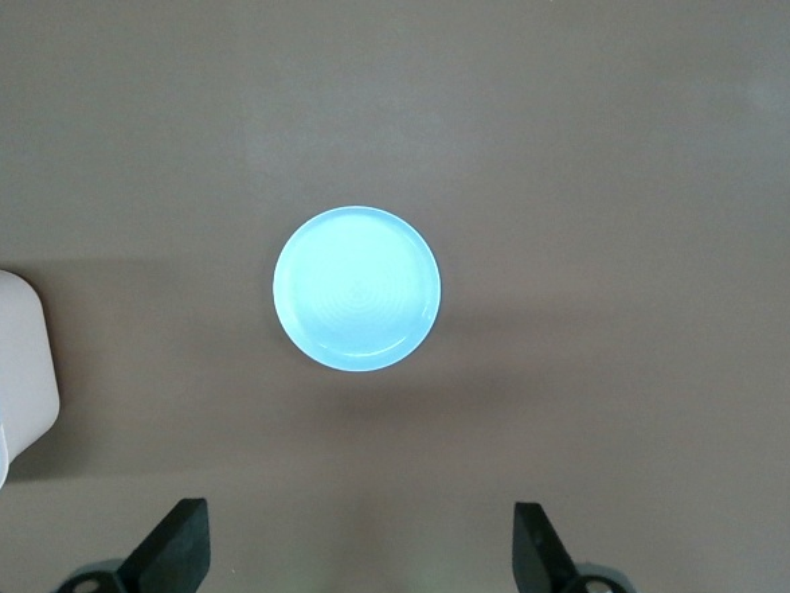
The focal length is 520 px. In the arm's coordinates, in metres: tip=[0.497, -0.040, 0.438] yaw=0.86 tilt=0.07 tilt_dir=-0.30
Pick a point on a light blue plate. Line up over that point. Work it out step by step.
Light blue plate: pixel (358, 274)
Where the gripper would land: (376, 307)
Gap right in the image ≈ -0.020 m
Gap up in the image ≈ 0.037 m
Image right, in the arm's axes = (cos(yaw), sin(yaw)) = (cos(0.86), sin(0.86)) = (0.652, 0.758)
Image up, in the arm's axes = (-sin(yaw), cos(yaw)) = (-0.758, 0.652)
Move = gap right × image right + gap up × image up = -0.020 × (0.652, 0.758) + 0.037 × (-0.758, 0.652) = (-0.041, 0.009) m
New position = tip + move = (0.497, -0.040) + (-0.041, 0.009) = (0.456, -0.031) m
Length of the move = √((-0.041)² + 0.009²) = 0.042 m
Lined up before the move (within 0.02 m)? 0.042 ≥ 0.02, so no
